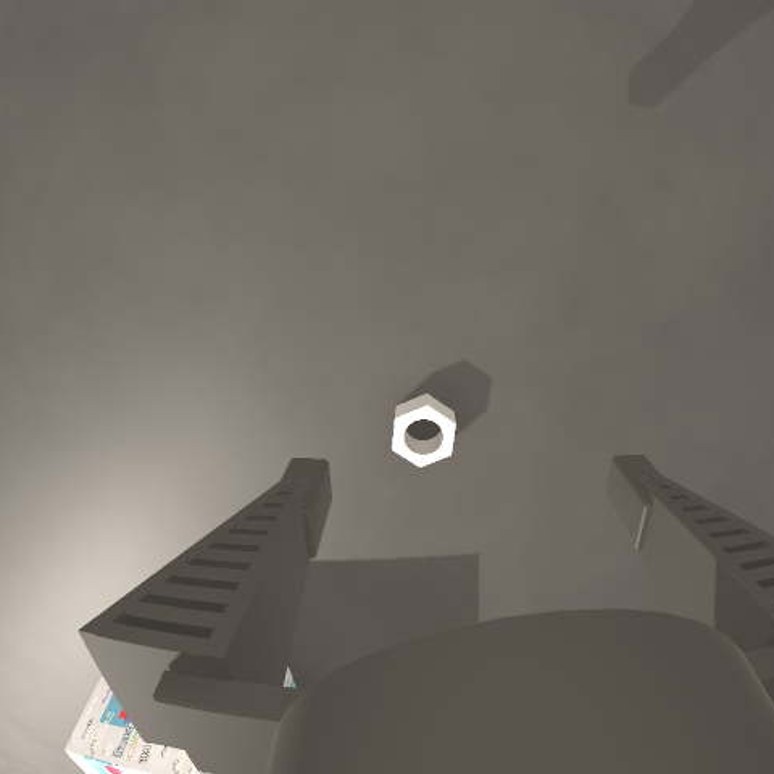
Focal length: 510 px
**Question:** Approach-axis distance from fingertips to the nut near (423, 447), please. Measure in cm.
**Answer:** 8.6 cm

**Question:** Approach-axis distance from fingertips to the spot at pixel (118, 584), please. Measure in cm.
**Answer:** 9.3 cm

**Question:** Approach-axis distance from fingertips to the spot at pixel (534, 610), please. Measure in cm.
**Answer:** 9.6 cm

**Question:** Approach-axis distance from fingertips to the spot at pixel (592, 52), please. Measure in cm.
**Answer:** 9.0 cm

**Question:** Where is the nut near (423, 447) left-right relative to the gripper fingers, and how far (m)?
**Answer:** left 0.013 m

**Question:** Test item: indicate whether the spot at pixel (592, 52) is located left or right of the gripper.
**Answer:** right

